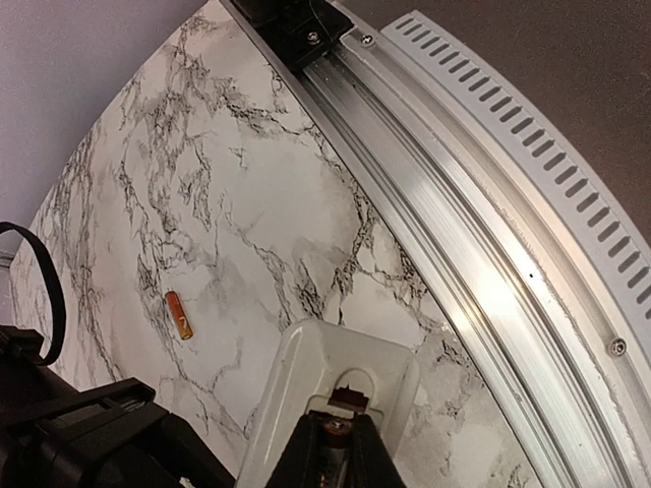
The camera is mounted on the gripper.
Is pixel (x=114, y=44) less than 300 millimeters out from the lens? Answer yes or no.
no
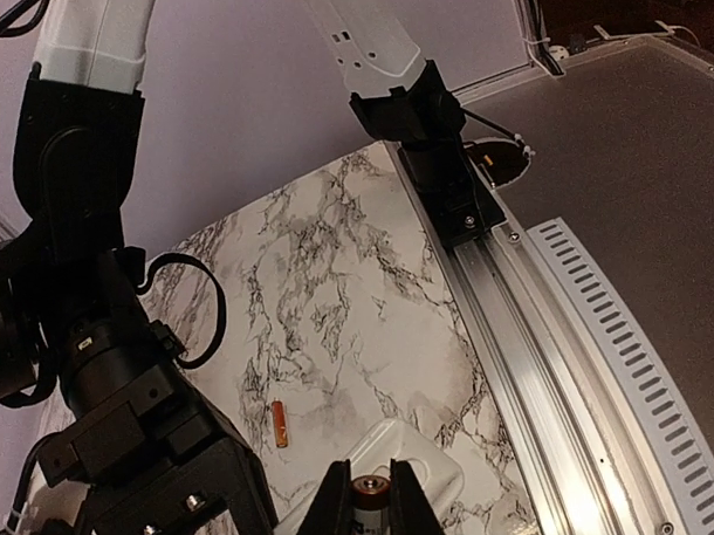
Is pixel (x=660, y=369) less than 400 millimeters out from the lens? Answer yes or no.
yes
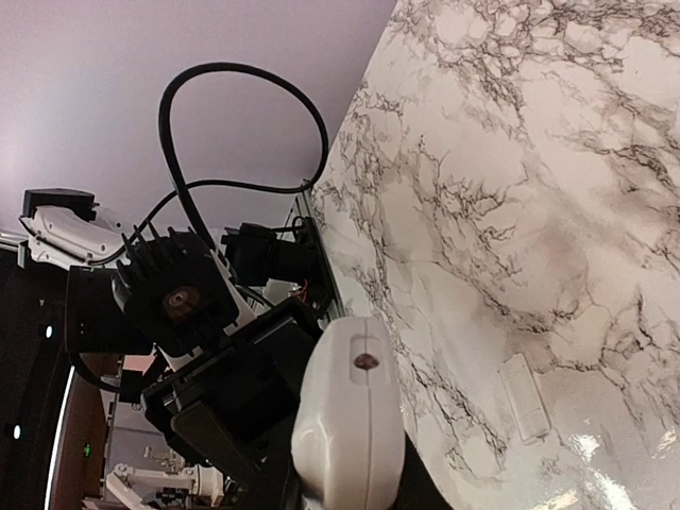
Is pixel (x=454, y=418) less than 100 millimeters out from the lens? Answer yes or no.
no
